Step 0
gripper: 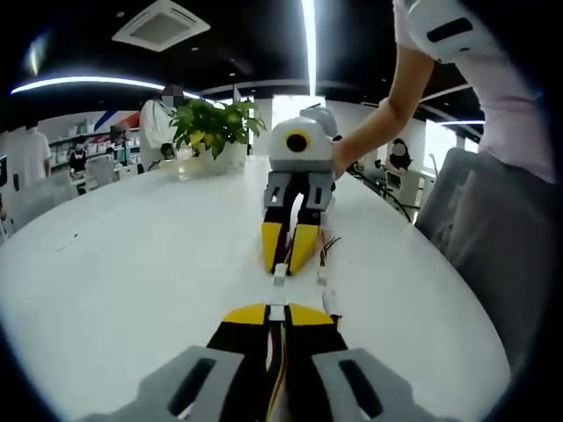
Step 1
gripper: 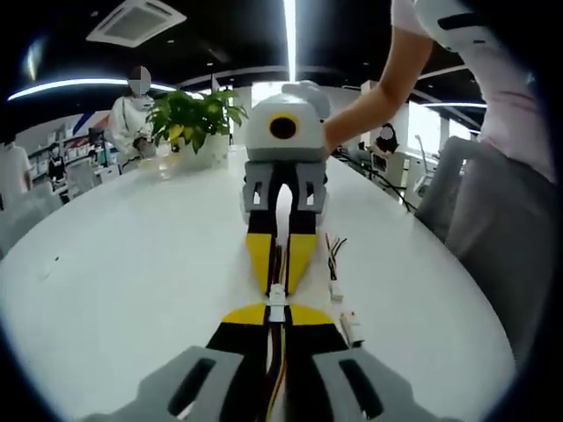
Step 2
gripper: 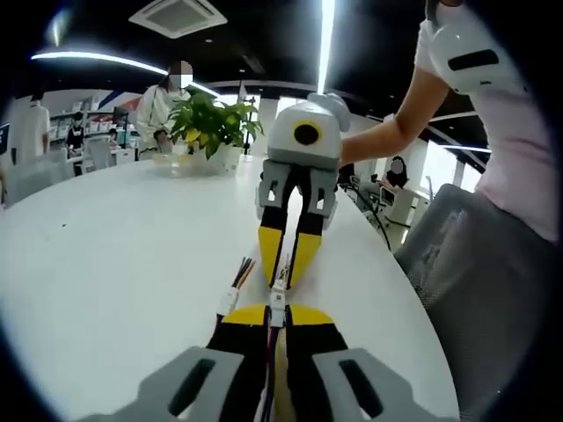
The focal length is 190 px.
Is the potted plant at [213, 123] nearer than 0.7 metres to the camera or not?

Yes

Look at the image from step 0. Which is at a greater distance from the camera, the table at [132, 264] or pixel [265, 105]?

Pixel [265, 105]

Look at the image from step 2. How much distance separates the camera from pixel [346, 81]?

3.19 metres

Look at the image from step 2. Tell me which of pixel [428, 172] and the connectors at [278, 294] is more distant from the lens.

Pixel [428, 172]

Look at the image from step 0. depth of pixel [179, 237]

0.22 metres

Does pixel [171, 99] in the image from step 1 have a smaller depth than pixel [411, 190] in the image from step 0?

Yes

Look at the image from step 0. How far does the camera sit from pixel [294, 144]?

0.20 metres

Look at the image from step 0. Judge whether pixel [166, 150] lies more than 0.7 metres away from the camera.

Yes

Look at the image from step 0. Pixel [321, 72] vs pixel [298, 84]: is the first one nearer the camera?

Yes

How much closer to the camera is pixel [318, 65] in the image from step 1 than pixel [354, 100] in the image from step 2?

0.60 metres

